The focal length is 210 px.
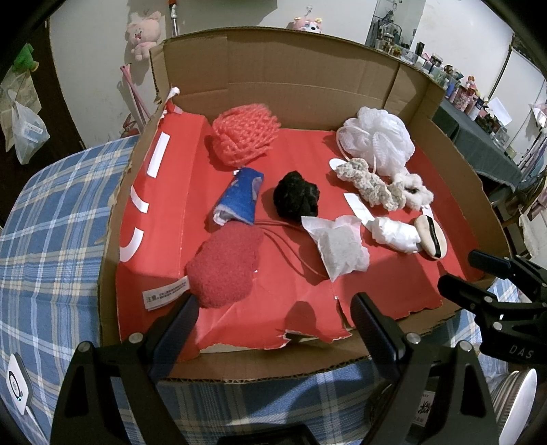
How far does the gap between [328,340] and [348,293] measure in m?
0.05

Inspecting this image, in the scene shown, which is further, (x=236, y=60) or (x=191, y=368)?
(x=236, y=60)

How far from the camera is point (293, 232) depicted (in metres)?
0.18

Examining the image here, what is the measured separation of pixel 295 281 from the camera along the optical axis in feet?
0.52

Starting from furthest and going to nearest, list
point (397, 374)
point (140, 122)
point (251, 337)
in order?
1. point (140, 122)
2. point (251, 337)
3. point (397, 374)

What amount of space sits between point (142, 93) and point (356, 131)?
1.19 metres

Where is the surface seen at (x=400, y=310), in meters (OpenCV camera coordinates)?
(0.108, 0.062, 0.148)

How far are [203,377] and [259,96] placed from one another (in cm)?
27.1

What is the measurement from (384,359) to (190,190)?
0.18 meters

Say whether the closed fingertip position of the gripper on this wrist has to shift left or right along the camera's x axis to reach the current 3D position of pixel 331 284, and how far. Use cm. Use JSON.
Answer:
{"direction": "right", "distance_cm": 4.6}

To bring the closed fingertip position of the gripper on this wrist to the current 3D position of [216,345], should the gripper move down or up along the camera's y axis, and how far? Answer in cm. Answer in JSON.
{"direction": "down", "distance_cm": 3.9}

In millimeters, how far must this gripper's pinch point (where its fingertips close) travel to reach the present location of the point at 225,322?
43

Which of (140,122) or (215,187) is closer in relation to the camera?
(215,187)

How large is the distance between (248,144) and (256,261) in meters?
0.12

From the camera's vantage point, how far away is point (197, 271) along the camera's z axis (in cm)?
12.5

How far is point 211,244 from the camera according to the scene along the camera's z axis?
5.28 inches

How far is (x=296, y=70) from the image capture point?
18.2 centimetres

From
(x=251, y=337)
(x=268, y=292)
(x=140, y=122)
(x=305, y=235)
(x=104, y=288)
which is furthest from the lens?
(x=140, y=122)

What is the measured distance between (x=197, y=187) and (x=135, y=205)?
0.06 metres

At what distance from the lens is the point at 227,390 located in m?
0.12

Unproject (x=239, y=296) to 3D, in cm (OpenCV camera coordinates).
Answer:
(-2.2, 3.8, 13.1)

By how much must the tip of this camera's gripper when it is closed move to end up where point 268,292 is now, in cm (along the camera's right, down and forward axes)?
(-0.3, 0.6, 2.1)

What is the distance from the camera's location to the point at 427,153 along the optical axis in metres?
0.23

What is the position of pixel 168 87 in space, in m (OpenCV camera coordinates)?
(-0.117, -0.166, 0.166)

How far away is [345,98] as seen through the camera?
0.22m

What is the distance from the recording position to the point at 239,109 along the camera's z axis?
18.8 cm
